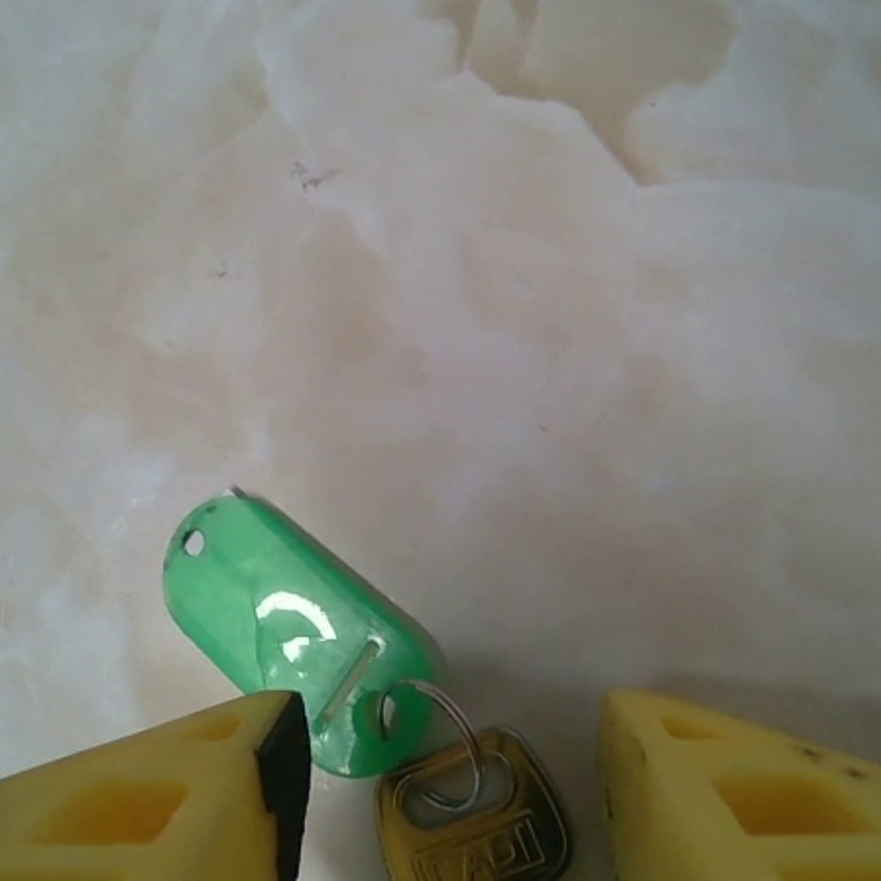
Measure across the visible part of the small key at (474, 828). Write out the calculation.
True size ≈ 2.4 cm
Opposite edges: (386, 862), (556, 798)
Size in the image = √((556 − 386)² + (862 − 798)²) = 182 px
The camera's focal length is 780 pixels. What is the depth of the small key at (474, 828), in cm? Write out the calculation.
Distance = focal length × true size / size in the image = 780 × 2.4 / 182 = 10.3 cm
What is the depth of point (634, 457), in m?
0.098
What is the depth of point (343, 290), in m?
0.116
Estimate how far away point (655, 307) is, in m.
0.100
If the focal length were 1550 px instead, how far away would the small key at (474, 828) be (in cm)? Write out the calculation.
Distance = focal length × true size / size in the image = 1550 × 2.4 / 182 = 20.4 cm
